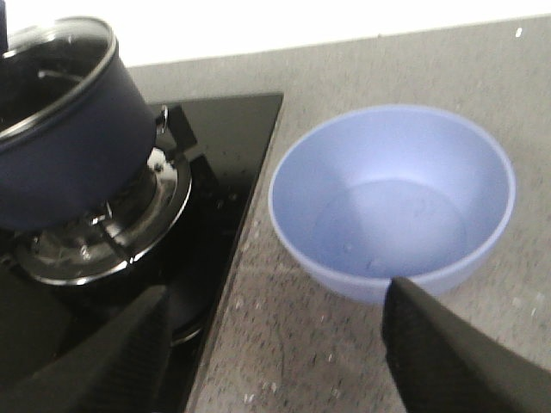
How far across, left or right, is the pot seen at (70, 138) from the jaws?
(A) right 137 mm
(B) left 137 mm
B
Looking at this photo, what's the depth of the light blue bowl seen at (392, 198)?
(A) 120 mm
(B) 199 mm
(C) 330 mm
(D) 73 mm
C
Do we move right or left to line up with the light blue bowl seen at (392, 198)?
(A) right
(B) left
A
In the wrist cam, what up/down offset separates the end effector's pointing axis from the pot seen at (70, 138)?
up 8 mm
